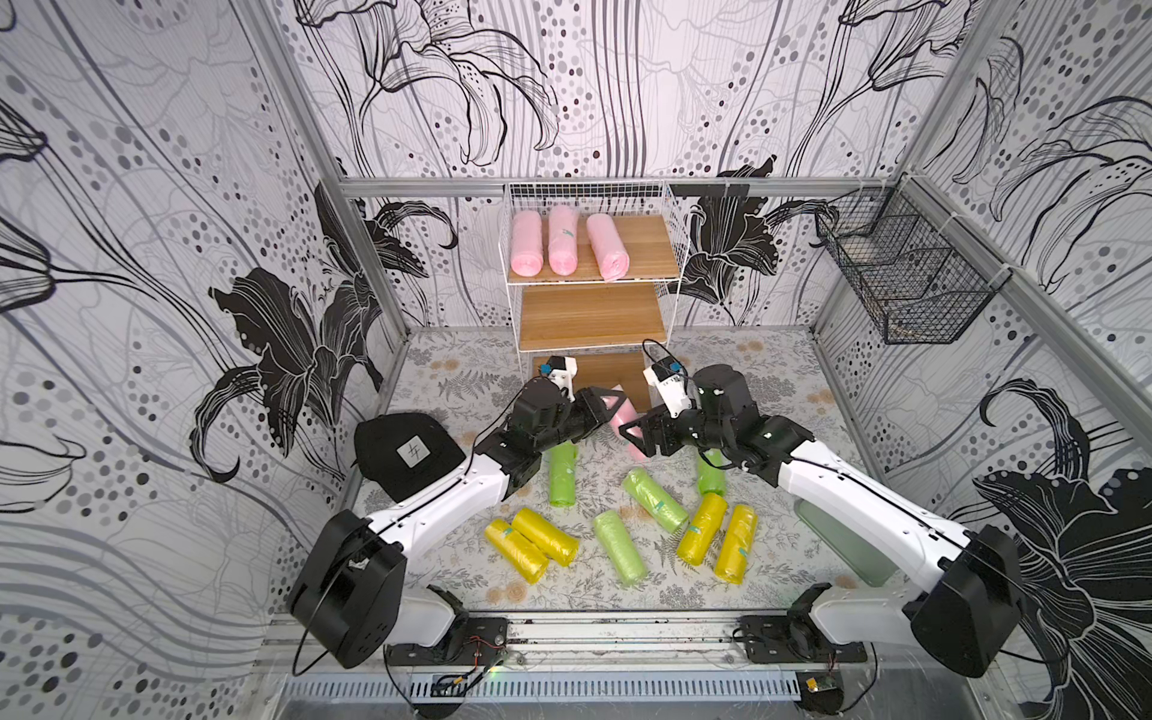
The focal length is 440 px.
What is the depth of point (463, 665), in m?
0.729
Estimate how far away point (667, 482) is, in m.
0.944
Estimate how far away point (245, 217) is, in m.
0.699
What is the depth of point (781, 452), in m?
0.545
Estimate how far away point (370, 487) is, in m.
0.942
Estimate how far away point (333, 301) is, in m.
0.952
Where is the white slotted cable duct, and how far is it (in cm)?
(538, 686), 71.6 cm
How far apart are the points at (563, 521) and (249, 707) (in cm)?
57.6
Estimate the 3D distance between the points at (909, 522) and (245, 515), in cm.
94.2
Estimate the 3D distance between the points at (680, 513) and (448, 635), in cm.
46.1
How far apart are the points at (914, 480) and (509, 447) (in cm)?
85.9
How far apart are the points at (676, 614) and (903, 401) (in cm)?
66.9
